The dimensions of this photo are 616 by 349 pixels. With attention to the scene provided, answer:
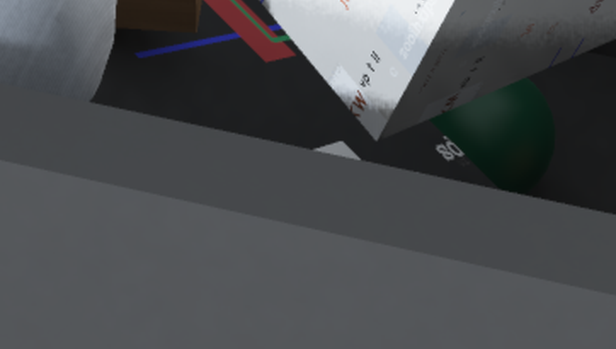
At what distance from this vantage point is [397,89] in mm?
370

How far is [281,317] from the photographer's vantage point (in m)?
0.239

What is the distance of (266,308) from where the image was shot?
239 mm

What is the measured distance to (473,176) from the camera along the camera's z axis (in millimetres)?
489

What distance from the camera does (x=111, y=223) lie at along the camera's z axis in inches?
9.40

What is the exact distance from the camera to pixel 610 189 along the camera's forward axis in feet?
1.989

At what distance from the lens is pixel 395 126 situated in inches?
14.93

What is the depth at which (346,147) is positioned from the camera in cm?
46.4
